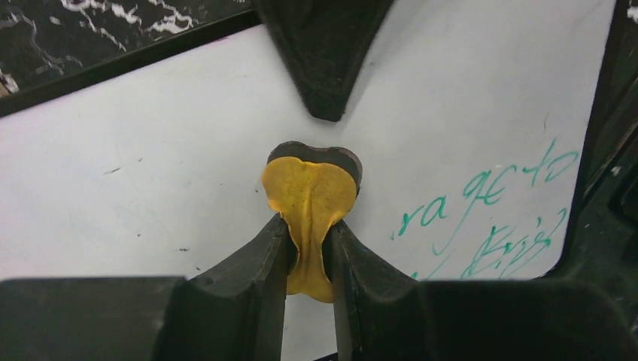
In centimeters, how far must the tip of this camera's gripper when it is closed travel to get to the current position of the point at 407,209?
5.3

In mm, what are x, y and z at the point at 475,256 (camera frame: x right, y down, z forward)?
(99, 44, 196)

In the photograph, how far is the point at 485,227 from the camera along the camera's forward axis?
0.185 metres

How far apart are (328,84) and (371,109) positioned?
25 millimetres

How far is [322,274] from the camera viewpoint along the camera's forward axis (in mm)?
127

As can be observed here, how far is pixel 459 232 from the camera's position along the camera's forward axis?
182 mm

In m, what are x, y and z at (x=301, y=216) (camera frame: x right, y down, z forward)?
(-0.004, 0.012, 0.119)

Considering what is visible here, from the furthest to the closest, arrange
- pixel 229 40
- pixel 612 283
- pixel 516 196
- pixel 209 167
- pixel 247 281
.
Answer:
pixel 612 283 → pixel 516 196 → pixel 209 167 → pixel 229 40 → pixel 247 281

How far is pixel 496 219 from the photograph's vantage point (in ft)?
0.602

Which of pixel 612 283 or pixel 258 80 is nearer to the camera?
pixel 258 80

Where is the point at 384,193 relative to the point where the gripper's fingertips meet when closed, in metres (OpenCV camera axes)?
(0.037, -0.013, 0.008)

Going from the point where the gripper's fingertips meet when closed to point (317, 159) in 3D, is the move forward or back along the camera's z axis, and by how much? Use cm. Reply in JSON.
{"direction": "back", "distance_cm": 3.6}

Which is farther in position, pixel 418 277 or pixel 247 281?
pixel 418 277

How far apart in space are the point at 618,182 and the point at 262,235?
26.1 centimetres

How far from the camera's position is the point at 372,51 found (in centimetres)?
12.2

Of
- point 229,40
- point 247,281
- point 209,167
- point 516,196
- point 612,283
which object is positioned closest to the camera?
point 247,281

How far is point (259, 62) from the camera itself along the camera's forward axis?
11.6cm

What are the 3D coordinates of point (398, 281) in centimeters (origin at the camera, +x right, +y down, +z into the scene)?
(2.0, 2.3, 7.6)

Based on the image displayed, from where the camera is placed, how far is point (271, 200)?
120 millimetres

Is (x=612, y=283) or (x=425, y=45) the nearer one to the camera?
(x=425, y=45)

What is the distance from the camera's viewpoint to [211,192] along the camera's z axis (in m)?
0.139

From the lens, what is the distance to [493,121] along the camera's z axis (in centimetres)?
14.8

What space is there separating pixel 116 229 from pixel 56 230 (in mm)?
23

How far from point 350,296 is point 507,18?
124mm

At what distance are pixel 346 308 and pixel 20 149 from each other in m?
0.127

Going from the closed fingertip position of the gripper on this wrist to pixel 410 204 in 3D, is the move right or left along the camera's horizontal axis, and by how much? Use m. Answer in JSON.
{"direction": "right", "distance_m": 0.051}

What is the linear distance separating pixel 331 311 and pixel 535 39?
0.172 metres
